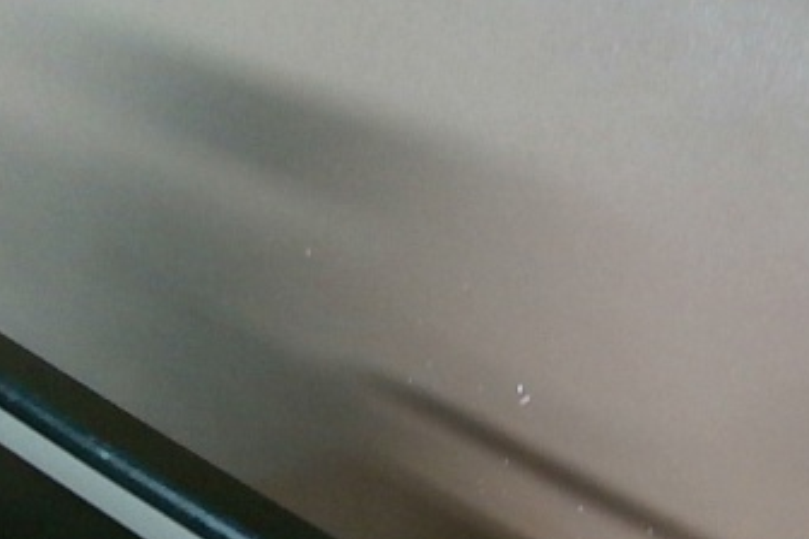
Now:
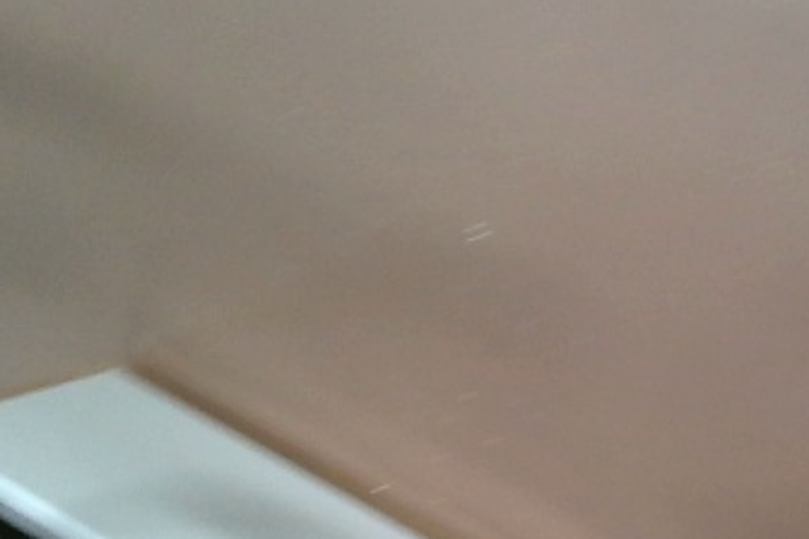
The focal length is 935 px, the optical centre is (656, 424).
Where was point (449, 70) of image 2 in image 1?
[491, 203]
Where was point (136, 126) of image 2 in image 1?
[130, 267]
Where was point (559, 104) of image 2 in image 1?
[626, 243]
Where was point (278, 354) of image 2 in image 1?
hidden
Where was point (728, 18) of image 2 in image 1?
out of view
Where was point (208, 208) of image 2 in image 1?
[204, 361]
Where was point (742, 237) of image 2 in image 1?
out of view
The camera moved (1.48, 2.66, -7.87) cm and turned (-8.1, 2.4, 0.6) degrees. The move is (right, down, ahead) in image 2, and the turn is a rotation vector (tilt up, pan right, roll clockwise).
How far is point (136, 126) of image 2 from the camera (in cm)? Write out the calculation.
Same point in image 1: (130, 267)
Lens distortion: small
With the camera's turn undone = (130, 267) rotated by (8.1, -2.4, -0.6) degrees = (55, 127)
Parallax in x = 55 − 136 = -81 px
Pixels from centre = 55 − 656 = -601 px
Depth = (focal length × move right − pixels from centre × move ahead) ÷ parallax = (935 × 1.48 − (-601) × (-7.87)) ÷ (-81) = (1383.8 − 4729.87) ÷ (-81) = -3346.07 ÷ (-81) = 41.3 cm
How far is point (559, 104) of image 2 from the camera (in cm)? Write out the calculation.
Same point in image 1: (626, 243)
Lens distortion: small
With the camera's turn undone = (626, 243) rotated by (8.1, -2.4, -0.6) degrees = (582, 101)
Parallax in x = 582 − 559 = 23 px
Pixels from centre = 582 − 656 = -74 px
Depth = (focal length × move right − pixels from centre × move ahead) ÷ parallax = (935 × 1.48 − (-74) × (-7.87)) ÷ 23 = (1383.8 − 582.38) ÷ 23 = 801.42 ÷ 23 = 34.8 cm
